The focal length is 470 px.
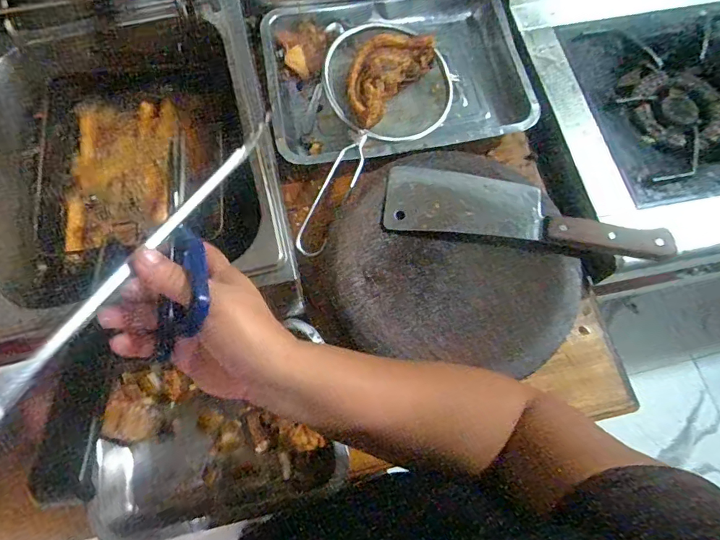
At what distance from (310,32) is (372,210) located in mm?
309

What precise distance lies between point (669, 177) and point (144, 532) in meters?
0.734

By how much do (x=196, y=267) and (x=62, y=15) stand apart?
15.13 inches

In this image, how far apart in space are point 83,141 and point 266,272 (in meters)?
0.295

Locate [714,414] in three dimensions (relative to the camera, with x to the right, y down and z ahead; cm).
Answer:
(115.2, 47.1, 156.5)

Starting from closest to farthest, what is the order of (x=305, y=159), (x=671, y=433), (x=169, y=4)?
(x=169, y=4) → (x=305, y=159) → (x=671, y=433)

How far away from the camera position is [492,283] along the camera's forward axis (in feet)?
1.752

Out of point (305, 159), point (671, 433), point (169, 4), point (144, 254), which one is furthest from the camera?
point (671, 433)

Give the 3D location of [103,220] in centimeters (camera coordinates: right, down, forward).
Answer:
(-27.2, -5.3, 48.4)

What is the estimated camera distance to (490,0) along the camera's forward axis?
27.07 inches

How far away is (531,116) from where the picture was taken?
62.7 cm

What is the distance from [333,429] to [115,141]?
1.373ft

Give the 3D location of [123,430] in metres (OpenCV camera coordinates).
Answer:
(-0.248, 0.168, 0.478)

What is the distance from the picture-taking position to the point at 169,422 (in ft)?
1.641

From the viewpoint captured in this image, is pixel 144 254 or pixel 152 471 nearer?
pixel 144 254

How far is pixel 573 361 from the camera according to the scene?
0.568m

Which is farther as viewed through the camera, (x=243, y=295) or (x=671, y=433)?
(x=671, y=433)

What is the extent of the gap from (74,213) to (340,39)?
0.401 meters

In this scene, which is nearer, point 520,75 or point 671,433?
point 520,75

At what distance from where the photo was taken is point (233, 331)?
27.2cm

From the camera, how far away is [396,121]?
0.636 meters

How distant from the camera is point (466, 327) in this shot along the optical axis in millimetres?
527

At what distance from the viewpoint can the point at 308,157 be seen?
603 millimetres
